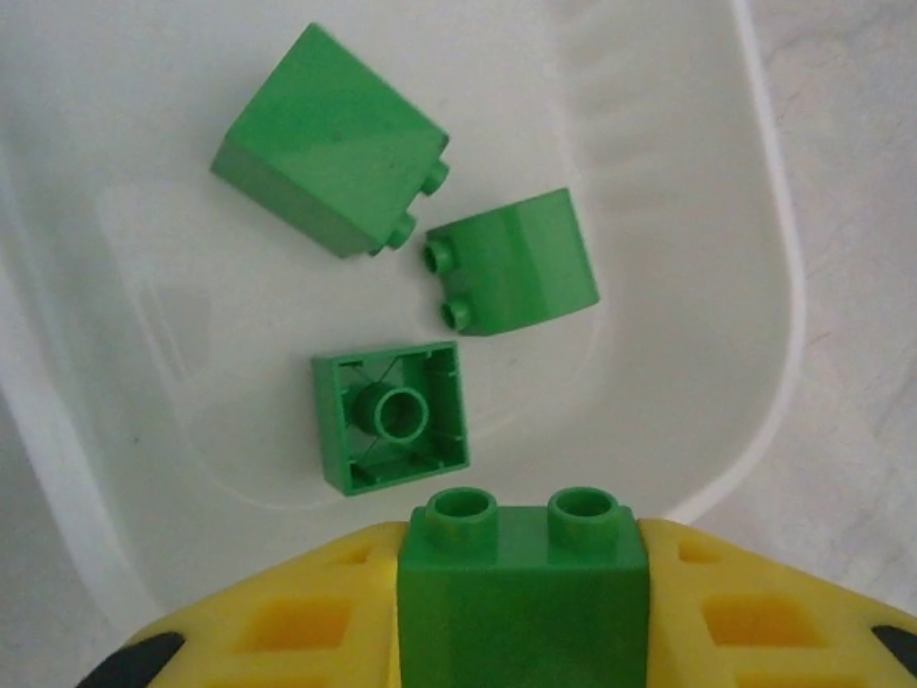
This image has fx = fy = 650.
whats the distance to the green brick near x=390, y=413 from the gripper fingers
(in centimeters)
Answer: Straight-line range from the fingertips to the green brick near x=390, y=413: 7.3 centimetres.
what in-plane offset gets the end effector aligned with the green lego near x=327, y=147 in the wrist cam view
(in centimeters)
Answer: For the TCP to aim directly at the green lego near x=327, y=147, the required in-plane correction is 4.0 centimetres left and 4.5 centimetres up.
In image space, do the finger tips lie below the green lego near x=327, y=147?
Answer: Yes.
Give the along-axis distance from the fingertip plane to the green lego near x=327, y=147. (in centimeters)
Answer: The green lego near x=327, y=147 lies ahead of the gripper tips, along the gripper axis, by 6.8 centimetres.
